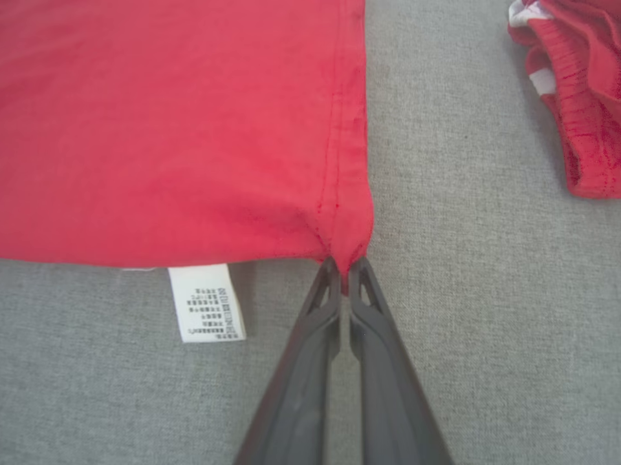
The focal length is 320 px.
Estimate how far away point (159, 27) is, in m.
0.179
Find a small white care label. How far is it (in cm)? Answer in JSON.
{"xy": [206, 303], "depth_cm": 12.2}
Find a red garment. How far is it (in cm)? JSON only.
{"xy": [136, 128], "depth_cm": 15.7}
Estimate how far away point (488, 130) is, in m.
0.171
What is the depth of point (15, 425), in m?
0.121
